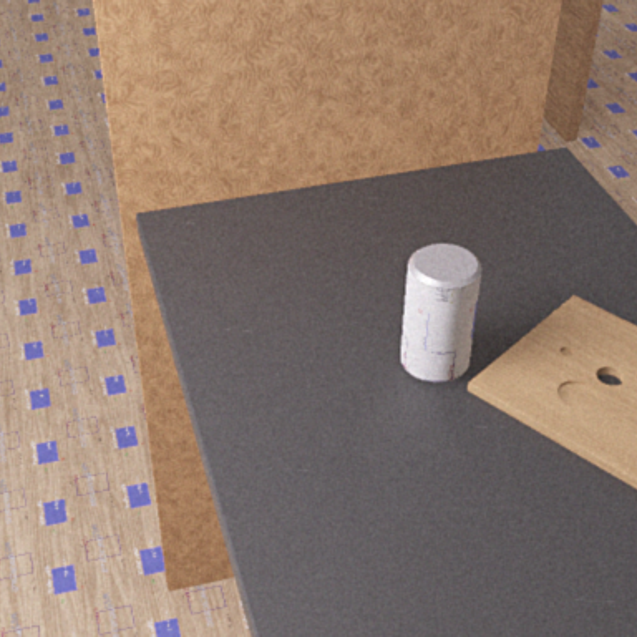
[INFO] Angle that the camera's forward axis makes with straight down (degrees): 50
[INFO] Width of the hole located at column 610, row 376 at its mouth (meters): 0.027
